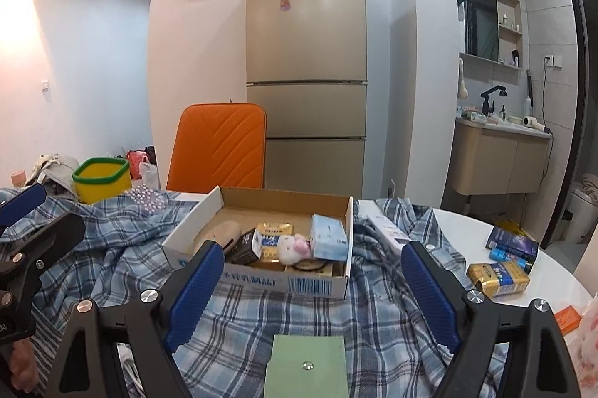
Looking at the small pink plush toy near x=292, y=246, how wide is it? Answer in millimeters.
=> Close to 38 millimeters.
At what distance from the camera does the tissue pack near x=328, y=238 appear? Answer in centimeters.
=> Somewhere near 29.1 centimeters.
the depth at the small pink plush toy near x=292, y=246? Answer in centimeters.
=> Its depth is about 28.8 centimeters.
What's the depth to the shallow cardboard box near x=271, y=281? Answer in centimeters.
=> Close to 27.0 centimeters.
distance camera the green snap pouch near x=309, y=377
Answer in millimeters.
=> 169 millimeters, roughly.
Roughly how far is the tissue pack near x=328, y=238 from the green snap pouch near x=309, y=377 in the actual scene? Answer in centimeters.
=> That's roughly 15.9 centimeters.
